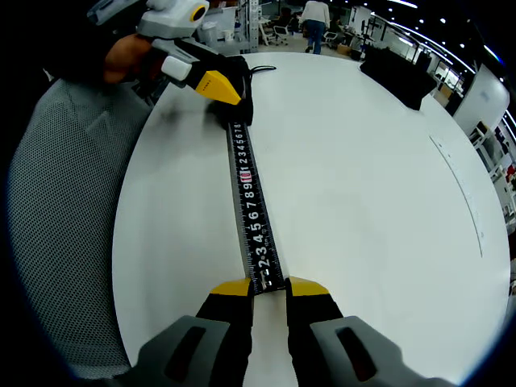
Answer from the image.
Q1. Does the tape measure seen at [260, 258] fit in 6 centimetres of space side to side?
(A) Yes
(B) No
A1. A

